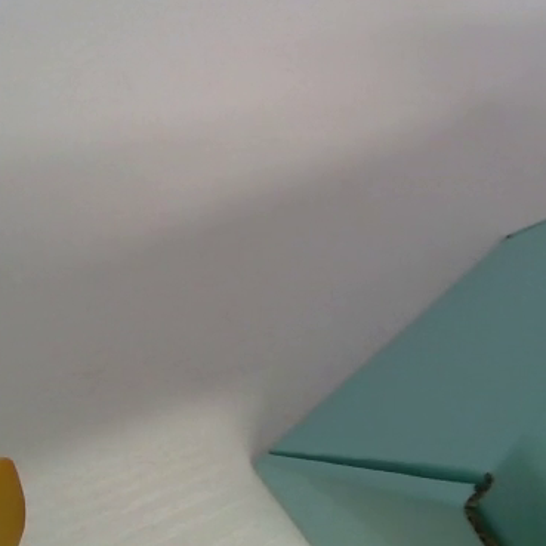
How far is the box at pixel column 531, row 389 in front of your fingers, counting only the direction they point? Around 2.7 centimeters to go.
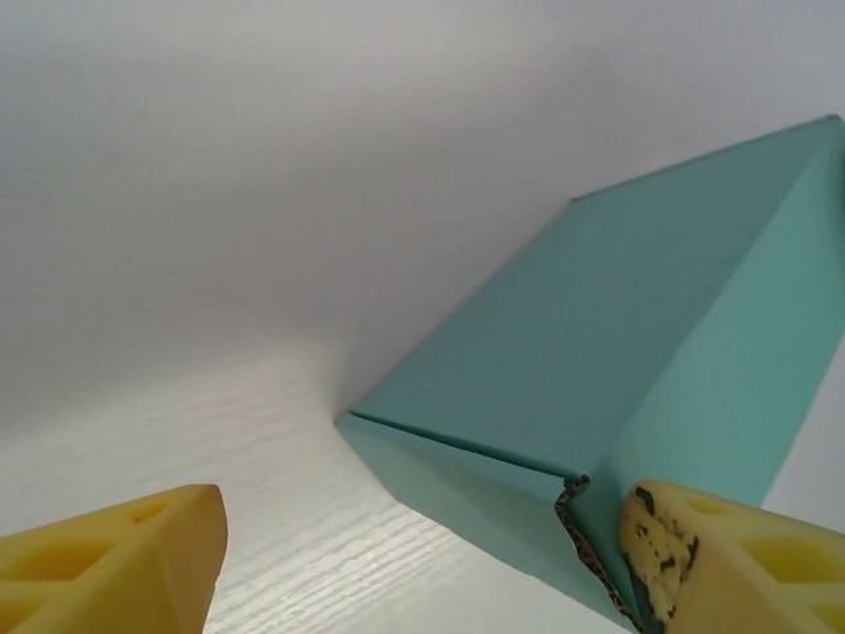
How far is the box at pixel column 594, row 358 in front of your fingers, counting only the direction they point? Around 3.0 centimeters to go.
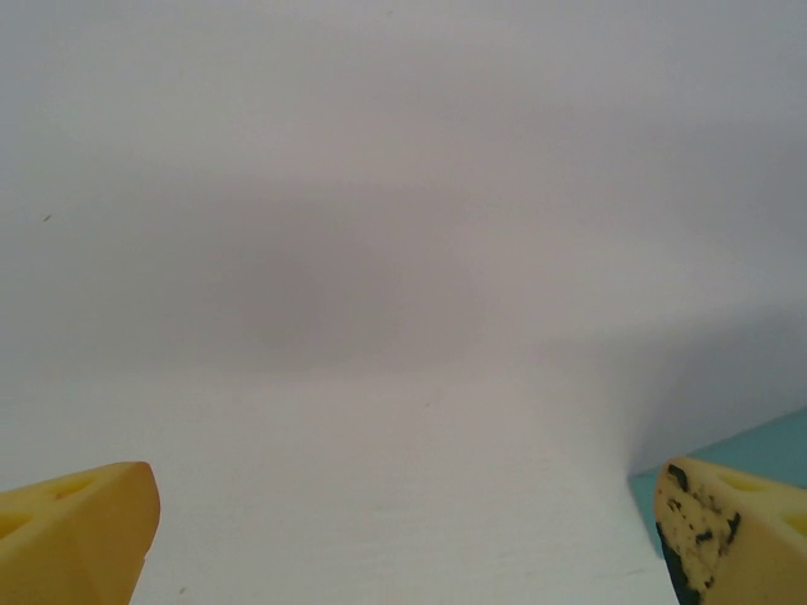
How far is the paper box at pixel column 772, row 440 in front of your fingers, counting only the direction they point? Around 14.8 centimeters to go.
